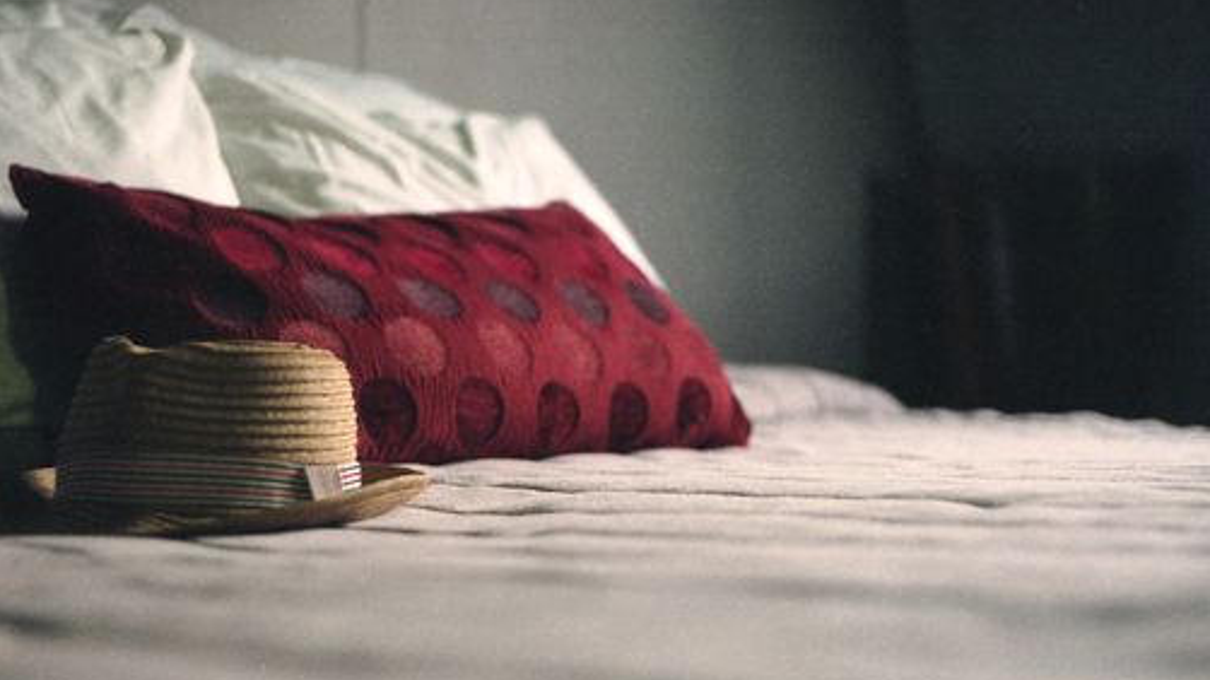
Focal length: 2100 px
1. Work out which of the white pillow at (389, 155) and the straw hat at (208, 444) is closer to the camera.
straw hat
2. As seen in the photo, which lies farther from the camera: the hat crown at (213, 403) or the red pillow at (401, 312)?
red pillow
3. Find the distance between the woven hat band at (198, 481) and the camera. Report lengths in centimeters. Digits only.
126.7
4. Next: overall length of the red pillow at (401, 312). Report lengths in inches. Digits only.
22.2
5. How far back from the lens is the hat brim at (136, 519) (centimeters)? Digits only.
125.8
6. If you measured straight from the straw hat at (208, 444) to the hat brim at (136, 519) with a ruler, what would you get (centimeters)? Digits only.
6.2
